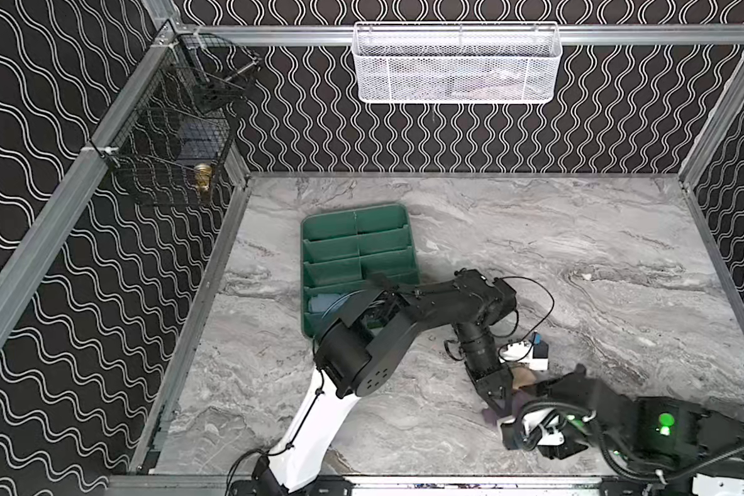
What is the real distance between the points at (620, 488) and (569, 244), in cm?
51.2
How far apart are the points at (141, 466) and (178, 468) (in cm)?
8.3
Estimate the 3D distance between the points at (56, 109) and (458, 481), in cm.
83.8
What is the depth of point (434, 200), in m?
1.183
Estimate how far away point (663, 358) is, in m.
0.919
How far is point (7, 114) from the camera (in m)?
0.584
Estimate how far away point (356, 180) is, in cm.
122.5
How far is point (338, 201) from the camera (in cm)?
117.6
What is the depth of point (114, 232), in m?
0.792
